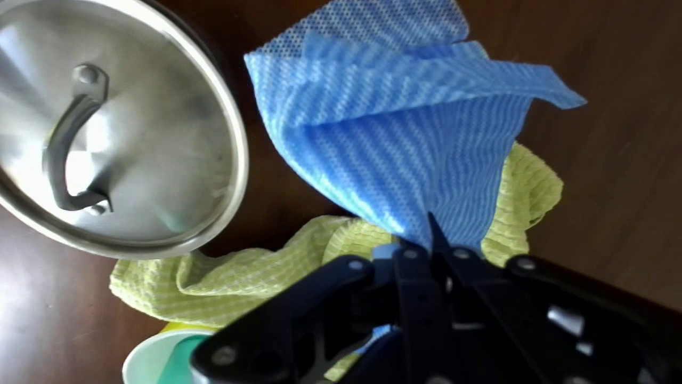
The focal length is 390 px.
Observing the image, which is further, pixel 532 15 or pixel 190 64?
pixel 532 15

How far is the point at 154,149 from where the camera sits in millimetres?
276

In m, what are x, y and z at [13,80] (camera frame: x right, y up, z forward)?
(-0.215, 0.074, 0.255)

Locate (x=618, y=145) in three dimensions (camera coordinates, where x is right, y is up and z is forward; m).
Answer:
(0.258, 0.046, 0.367)

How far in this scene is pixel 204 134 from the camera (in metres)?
0.272

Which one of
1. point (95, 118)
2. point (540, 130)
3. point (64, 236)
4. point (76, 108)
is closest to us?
point (76, 108)

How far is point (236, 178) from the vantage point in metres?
0.276

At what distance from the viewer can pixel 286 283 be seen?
1.149ft

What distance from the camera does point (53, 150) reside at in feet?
0.771

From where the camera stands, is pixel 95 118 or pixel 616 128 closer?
pixel 95 118

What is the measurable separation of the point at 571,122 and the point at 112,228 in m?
0.402

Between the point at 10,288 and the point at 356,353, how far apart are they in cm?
46.3

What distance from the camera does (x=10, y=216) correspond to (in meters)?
0.375

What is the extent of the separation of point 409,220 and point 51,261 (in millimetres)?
411

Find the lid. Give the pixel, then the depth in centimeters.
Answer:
(165, 139), 27.3 centimeters

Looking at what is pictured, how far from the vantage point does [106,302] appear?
1.378 feet

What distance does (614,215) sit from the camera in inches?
15.70

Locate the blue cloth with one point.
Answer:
(394, 134)

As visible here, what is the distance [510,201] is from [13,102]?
1.201 ft
